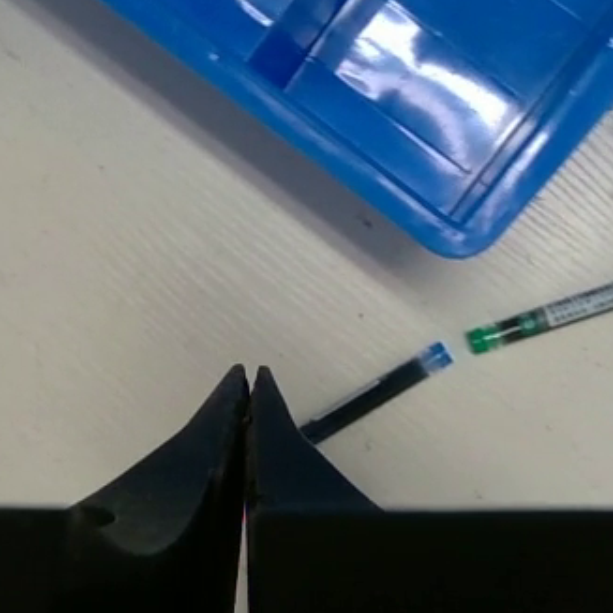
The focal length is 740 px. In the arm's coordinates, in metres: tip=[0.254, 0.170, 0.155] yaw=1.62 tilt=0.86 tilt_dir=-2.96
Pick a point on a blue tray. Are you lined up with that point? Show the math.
Blue tray: pixel (432, 10)
Spot straight below the gripper: (320, 328)
Offset right in the image ≈ 0.042 m
Offset up in the image ≈ 0.119 m
Image right, in the arm's axes = (cos(yaw), sin(yaw)) = (cos(1.62), sin(1.62)) = (-0.049, 0.999)
Image up, in the arm's axes = (-sin(yaw), cos(yaw)) = (-0.999, -0.049)
Move = offset right * image right + offset up * image up = 0.042 * (-0.049, 0.999) + 0.119 * (-0.999, -0.049) = (-0.121, 0.036) m
Target = tip + move = (0.254, 0.170) + (-0.121, 0.036) = (0.133, 0.206) m
Distance to move = sqrt((-0.121)^2 + 0.036^2) = 0.126 m
Lined up (within 0.02 m)? 0.126 >= 0.02, so no
